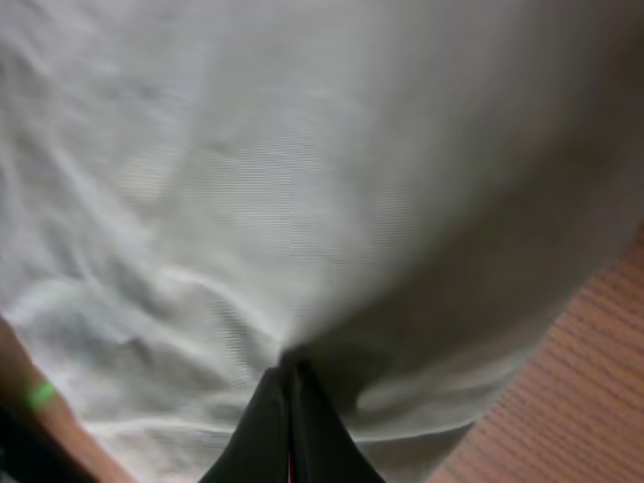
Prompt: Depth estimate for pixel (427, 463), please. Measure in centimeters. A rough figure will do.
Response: 13 cm.

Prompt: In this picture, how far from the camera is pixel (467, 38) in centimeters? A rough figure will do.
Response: 9 cm.

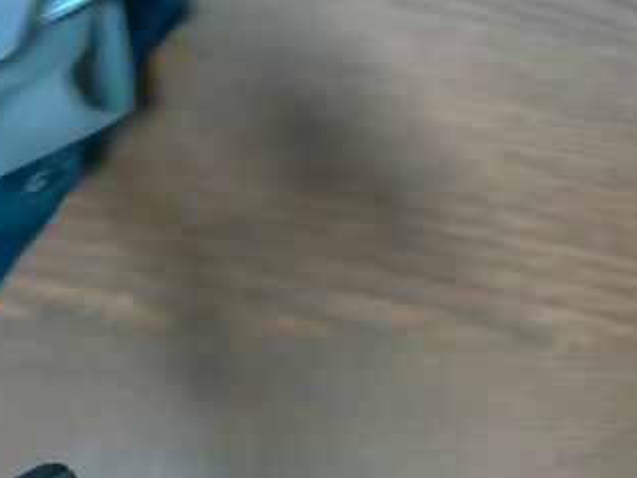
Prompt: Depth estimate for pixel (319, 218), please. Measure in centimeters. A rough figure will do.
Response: 33 cm.

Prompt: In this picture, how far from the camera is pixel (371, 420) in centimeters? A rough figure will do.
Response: 30 cm.

